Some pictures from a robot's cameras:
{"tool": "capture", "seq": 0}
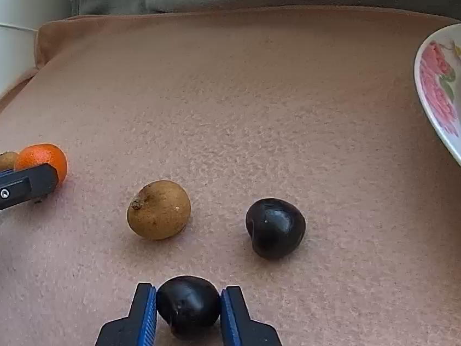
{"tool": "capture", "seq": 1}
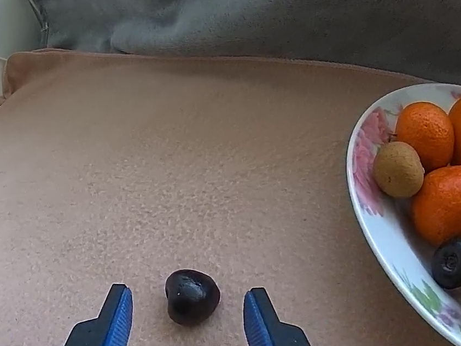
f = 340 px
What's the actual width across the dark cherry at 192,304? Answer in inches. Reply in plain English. roughly 0.9 inches
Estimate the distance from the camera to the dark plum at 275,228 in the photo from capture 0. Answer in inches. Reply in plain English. 5.0 inches from the camera.
